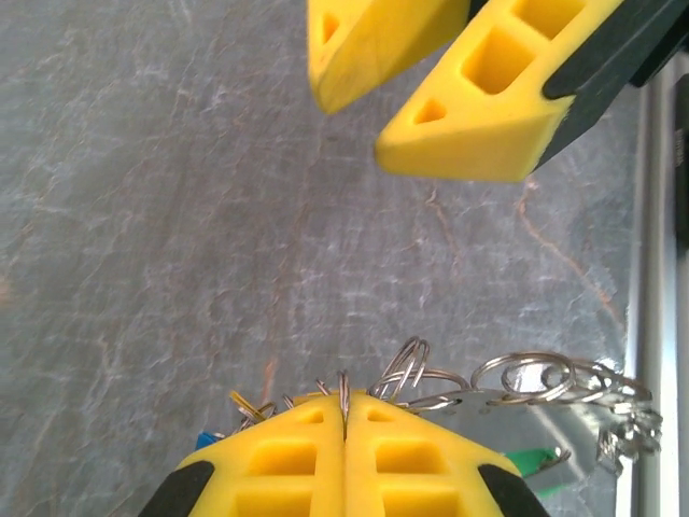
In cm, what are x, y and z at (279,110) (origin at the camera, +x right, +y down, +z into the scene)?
(-4.8, -12.0, 34.0)

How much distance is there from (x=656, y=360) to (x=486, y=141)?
9.77 inches

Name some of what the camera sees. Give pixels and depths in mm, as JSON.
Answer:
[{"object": "green tag", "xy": [533, 461], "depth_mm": 218}]

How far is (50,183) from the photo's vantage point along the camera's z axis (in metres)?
0.29

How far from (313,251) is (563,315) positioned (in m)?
0.16

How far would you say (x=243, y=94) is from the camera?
1.139ft

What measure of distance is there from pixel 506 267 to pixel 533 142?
207mm

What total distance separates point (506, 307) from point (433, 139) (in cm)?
20.4

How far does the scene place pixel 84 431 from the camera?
21.4 cm

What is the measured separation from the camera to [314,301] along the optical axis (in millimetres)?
259

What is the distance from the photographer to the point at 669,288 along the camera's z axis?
28.0 centimetres

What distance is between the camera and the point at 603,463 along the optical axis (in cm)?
22.2

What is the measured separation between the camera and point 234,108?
33.9 cm

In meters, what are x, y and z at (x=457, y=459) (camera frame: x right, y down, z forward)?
(0.018, 0.031, 0.065)

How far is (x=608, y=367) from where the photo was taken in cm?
24.7

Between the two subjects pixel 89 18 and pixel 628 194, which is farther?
pixel 89 18

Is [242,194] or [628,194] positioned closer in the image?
[242,194]

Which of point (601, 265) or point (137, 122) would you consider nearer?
point (601, 265)
